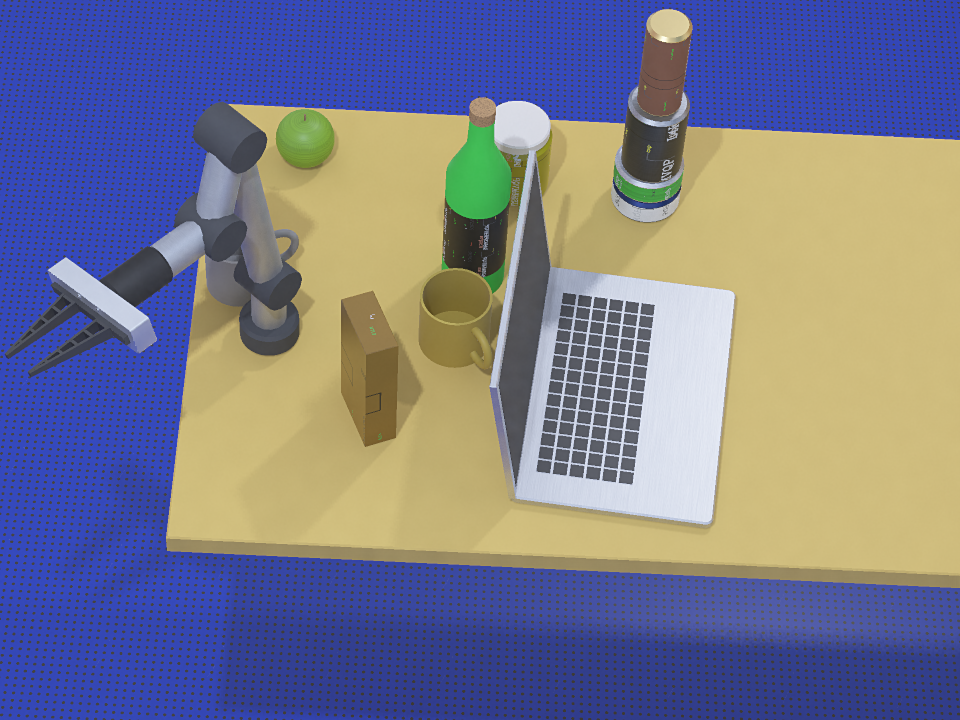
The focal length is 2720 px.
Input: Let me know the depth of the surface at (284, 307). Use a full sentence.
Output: From the viewpoint of this photo, the surface at (284, 307) is 3.17 m away.
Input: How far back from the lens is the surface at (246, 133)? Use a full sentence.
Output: Looking through the camera, the surface at (246, 133) is about 2.86 m away.
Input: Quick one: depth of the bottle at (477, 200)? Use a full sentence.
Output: The bottle at (477, 200) has a depth from the camera of 3.12 m.
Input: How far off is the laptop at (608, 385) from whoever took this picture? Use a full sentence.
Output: As far as I can tell, the laptop at (608, 385) is 3.18 m from the camera.
